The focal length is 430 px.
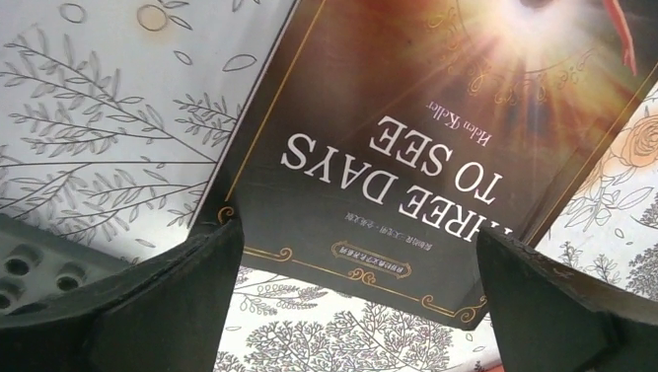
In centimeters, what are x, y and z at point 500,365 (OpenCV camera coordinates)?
(9.9, 10.3, 23.7)

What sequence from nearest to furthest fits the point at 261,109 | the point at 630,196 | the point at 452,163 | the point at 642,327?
the point at 642,327
the point at 261,109
the point at 452,163
the point at 630,196

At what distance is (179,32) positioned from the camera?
141 mm

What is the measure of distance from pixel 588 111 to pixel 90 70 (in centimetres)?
18.6

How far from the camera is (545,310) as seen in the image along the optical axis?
0.090 m

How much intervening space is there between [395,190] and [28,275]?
5.33 inches

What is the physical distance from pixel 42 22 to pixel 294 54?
77mm

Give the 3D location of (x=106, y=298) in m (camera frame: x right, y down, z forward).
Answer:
(-0.043, 0.022, 0.086)

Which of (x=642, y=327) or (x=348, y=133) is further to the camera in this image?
(x=348, y=133)

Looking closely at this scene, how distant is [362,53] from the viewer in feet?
0.462

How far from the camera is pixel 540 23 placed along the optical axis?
0.484ft

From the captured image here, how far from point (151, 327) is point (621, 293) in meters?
0.097

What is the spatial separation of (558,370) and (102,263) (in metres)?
0.157

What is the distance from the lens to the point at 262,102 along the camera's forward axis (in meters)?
0.141

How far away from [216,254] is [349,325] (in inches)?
3.94

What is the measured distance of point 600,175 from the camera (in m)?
0.193

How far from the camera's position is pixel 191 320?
0.111 m

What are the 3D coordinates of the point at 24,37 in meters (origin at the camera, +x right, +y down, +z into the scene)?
(-0.093, -0.046, 0.136)

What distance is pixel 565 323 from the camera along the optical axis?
0.264 feet

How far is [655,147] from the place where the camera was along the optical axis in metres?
0.191

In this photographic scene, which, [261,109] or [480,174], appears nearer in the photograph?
[261,109]

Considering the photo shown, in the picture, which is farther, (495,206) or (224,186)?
(495,206)

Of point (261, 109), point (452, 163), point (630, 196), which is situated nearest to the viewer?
point (261, 109)
